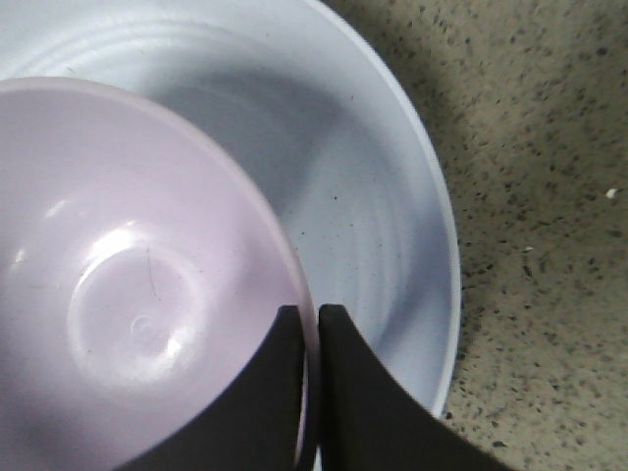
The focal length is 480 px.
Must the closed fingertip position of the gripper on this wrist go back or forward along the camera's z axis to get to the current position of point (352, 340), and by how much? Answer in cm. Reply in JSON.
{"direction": "back", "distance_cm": 2.3}

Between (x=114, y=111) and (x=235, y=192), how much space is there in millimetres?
35

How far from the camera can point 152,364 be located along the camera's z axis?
0.520 feet

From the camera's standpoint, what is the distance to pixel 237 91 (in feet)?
0.575

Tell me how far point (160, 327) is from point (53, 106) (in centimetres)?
7.5

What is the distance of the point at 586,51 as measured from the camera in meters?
0.166

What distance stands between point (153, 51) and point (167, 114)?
75 millimetres

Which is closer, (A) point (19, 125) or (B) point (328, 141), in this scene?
(A) point (19, 125)

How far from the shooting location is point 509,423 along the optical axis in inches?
6.08

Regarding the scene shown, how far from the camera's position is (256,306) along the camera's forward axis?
14.2 centimetres

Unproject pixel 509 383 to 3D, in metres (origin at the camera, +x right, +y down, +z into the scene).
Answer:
(0.063, 0.052, 0.156)

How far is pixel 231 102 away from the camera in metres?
0.177

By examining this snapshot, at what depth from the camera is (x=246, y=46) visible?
0.168 metres

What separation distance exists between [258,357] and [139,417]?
0.088 meters

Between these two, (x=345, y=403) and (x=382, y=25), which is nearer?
(x=345, y=403)

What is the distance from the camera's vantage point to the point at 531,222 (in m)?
0.161

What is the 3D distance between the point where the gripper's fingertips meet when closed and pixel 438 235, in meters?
0.049

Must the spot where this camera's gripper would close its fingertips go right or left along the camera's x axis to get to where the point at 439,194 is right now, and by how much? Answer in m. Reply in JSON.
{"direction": "right", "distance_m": 0.036}

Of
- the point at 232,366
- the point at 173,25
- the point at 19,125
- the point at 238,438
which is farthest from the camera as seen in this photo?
the point at 173,25

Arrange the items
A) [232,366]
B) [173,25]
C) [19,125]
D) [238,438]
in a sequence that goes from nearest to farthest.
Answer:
[238,438]
[19,125]
[232,366]
[173,25]

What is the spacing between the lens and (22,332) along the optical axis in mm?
156

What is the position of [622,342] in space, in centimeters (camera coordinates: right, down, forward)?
(9.6, 3.8, 15.3)

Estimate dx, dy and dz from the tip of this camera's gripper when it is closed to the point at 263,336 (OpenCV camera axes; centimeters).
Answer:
(-1.4, 0.3, 1.9)

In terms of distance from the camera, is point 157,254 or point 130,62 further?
point 130,62

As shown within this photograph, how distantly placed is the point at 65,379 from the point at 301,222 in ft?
0.301

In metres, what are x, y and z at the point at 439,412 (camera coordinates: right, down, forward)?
(0.035, 0.053, 0.134)

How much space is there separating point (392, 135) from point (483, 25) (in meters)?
0.059
